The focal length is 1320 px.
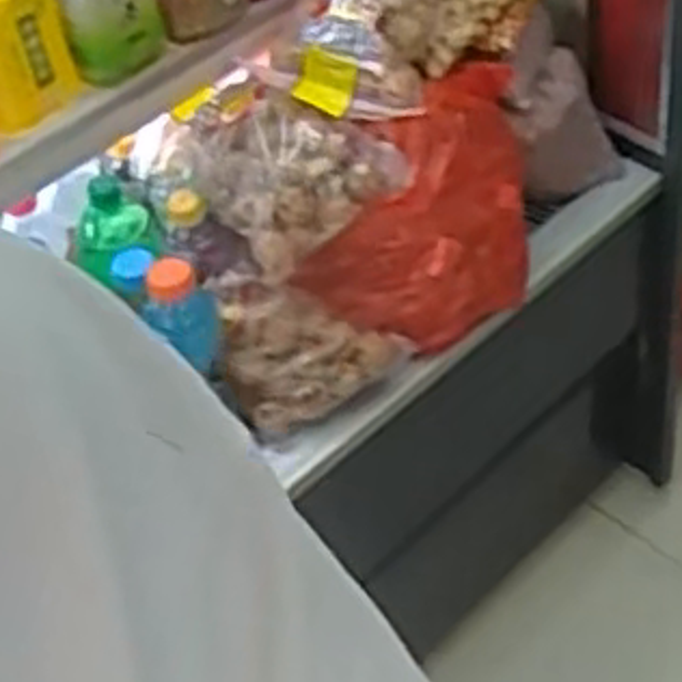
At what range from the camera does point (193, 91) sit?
1300 mm

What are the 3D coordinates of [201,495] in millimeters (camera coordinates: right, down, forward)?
(-26, 29, 259)

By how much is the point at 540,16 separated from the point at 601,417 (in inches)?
22.03

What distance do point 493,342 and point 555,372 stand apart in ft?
0.594

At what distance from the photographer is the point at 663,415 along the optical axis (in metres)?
1.881

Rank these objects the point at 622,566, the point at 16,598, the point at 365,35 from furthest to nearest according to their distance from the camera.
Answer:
the point at 622,566 > the point at 365,35 > the point at 16,598

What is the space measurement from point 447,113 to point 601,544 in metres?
0.798

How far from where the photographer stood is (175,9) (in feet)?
4.227

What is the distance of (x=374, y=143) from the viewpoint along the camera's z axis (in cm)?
126.7

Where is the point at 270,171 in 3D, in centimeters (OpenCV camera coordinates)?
(-6.7, -16.2, 125.6)

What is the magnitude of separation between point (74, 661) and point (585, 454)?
158.6 cm

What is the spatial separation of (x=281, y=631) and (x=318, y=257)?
1.026 metres

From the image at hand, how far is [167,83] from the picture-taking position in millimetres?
1299

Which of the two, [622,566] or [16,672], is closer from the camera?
[16,672]

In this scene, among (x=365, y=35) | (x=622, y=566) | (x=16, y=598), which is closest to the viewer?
(x=16, y=598)

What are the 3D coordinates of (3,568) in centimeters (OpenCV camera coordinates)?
(-5.1, 3.4, 20.8)

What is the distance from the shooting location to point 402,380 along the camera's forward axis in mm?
1331

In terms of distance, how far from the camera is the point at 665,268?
1.707 meters

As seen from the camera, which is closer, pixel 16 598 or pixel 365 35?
pixel 16 598

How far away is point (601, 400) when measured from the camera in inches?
67.21

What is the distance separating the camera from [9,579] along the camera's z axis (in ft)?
0.685

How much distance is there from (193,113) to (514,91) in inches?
13.54
